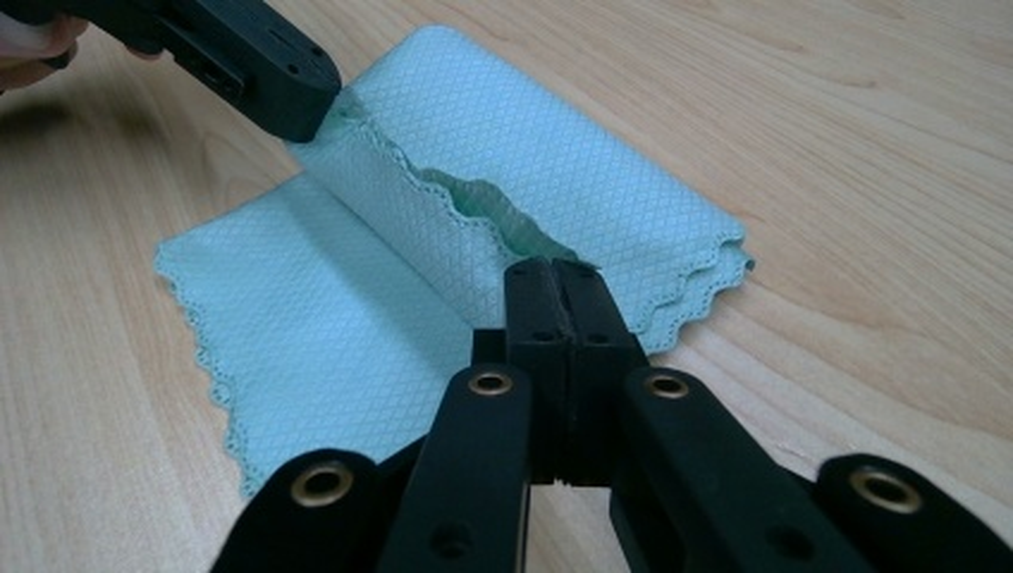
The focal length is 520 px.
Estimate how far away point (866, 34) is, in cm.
22.8
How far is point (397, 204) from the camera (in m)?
0.128
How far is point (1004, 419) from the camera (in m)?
0.126
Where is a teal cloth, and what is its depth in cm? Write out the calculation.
Position in the image: (335, 282)
Edges: (194, 326), (637, 153)
Apparent size = √((637 − 194)² + (326 − 153)²) = 476 px
Physical size ≈ 13.7 cm
Depth = focal length × physical size / apparent size = 520 × 13.7 / 476 = 15.0 cm
